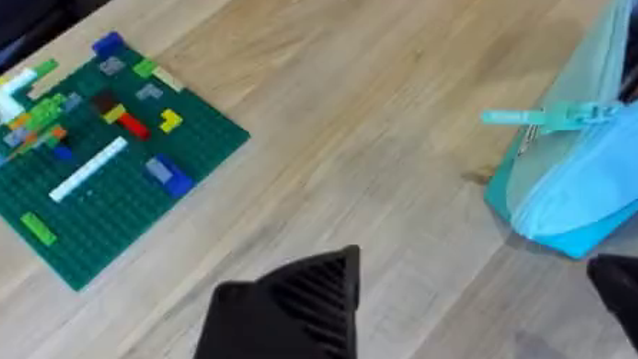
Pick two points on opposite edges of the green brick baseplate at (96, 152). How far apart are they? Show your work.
Physical size: about 15.8 cm
Edges: (13, 228), (174, 83)
Size in pixels = sqrt((174 - 13)^2 + (228 - 83)^2) = 217 px
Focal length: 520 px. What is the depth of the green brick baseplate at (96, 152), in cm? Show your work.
Depth = focal length * physical size / size in pixels = 520 * 15.8 / 217 = 37.9 cm
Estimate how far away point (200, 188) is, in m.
0.378
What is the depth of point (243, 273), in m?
0.346
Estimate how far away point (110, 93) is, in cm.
38.6
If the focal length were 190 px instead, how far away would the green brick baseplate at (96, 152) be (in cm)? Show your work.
Depth = focal length * physical size / size in pixels = 190 * 15.8 / 217 = 13.8 cm
